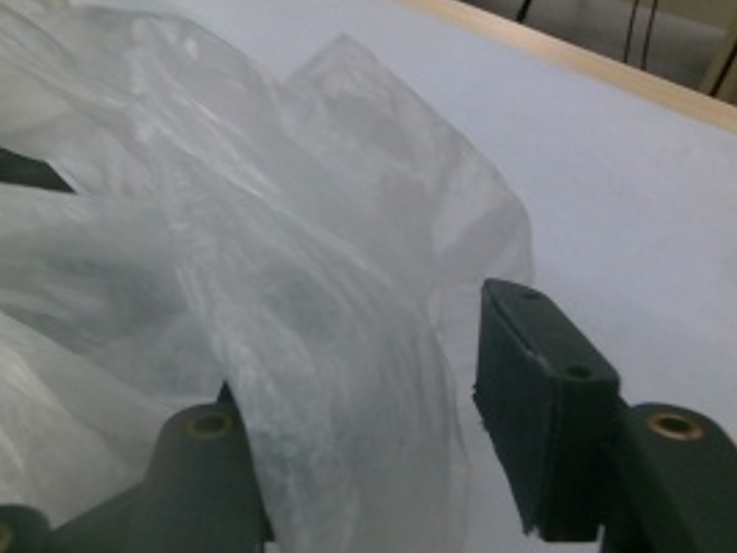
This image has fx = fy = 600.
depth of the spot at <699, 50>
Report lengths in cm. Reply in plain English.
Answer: It's roughly 141.8 centimetres from the lens.
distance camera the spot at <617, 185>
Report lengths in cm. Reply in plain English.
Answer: Roughly 30.1 centimetres.
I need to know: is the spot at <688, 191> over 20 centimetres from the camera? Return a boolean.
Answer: true
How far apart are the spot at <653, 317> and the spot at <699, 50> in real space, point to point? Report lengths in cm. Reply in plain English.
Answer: Just about 144.5 centimetres.
